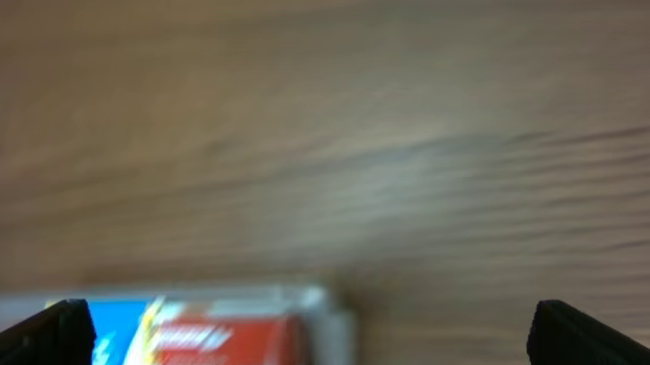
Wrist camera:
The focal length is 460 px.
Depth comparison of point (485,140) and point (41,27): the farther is point (41,27).
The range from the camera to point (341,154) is 30.7 centimeters.
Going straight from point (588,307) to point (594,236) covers 4.2 centimeters.
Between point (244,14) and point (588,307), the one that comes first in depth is point (588,307).
